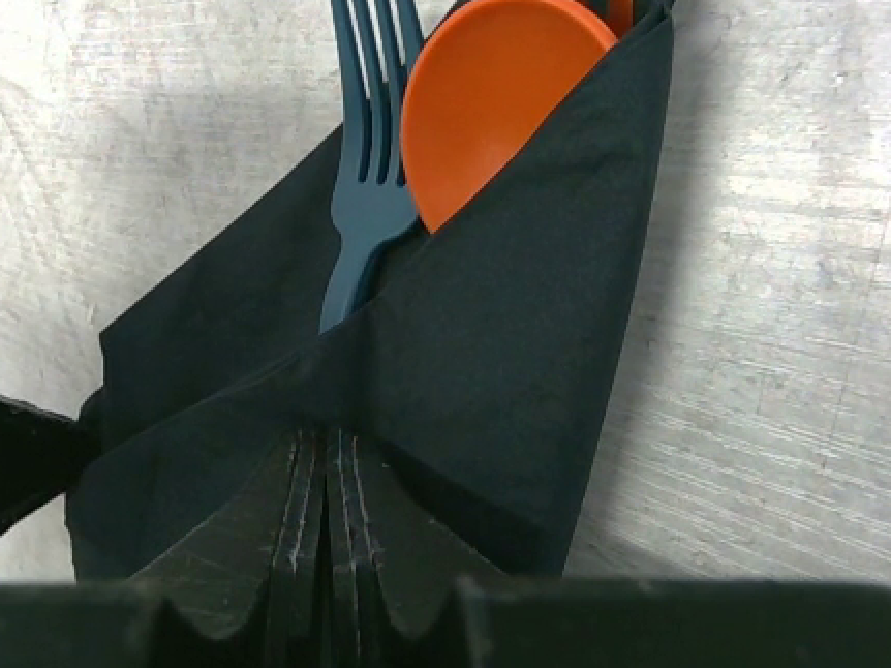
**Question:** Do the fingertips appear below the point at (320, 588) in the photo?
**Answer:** no

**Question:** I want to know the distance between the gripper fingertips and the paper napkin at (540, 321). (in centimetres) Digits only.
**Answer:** 4.8

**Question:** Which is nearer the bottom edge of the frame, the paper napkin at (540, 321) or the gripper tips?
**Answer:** the gripper tips

